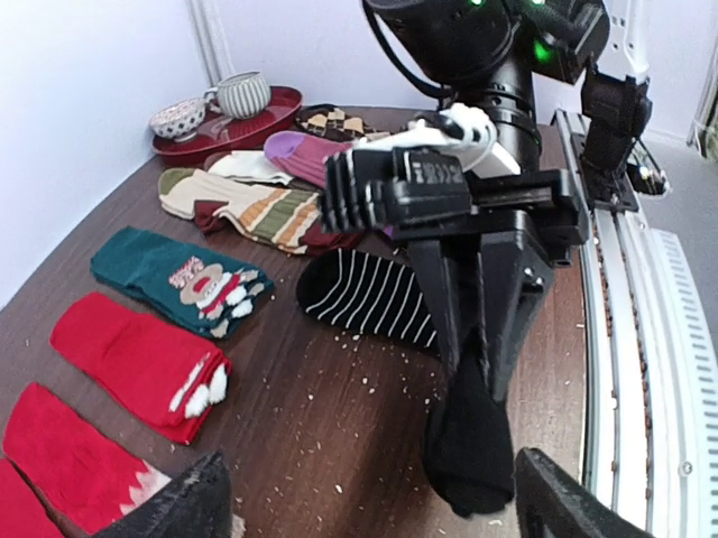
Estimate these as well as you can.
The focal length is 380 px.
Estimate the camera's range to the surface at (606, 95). 0.339 meters
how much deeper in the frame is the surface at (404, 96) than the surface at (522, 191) 0.508 meters
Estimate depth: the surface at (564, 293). 0.309 meters
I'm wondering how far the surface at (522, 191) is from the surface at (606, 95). 0.327 meters
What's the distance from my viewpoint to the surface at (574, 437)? 0.221 meters
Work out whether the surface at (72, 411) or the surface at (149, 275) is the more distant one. the surface at (149, 275)
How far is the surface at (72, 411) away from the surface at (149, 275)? 0.161 meters
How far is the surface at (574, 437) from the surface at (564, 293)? 0.136 meters
